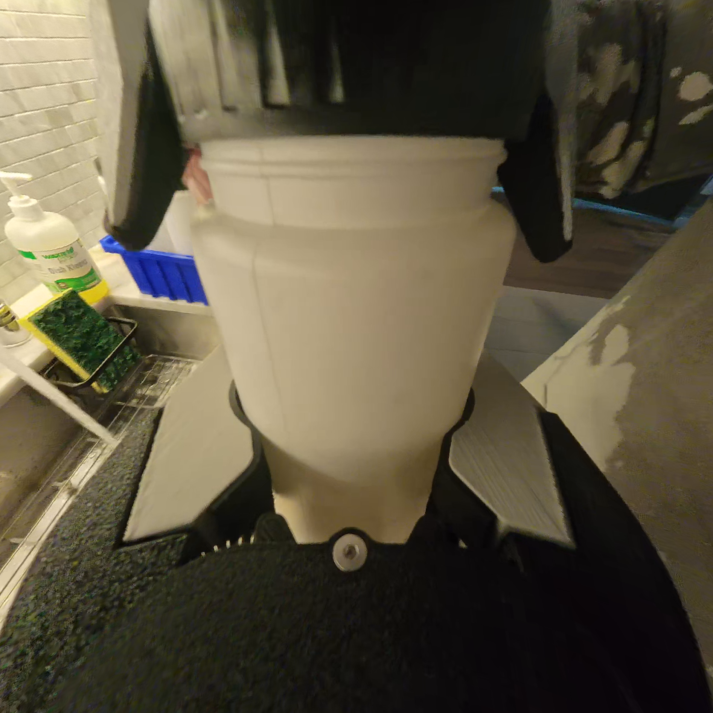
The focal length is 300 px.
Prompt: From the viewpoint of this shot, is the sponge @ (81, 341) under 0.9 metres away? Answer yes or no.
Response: yes

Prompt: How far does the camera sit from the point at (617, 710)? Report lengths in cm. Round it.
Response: 4 centimetres

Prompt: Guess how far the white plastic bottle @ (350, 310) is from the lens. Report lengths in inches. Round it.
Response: 2 inches

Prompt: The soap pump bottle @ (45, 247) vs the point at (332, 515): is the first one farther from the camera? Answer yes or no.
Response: yes

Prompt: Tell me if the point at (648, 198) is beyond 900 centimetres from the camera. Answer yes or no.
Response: no

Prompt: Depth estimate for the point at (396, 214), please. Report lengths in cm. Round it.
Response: 5 centimetres

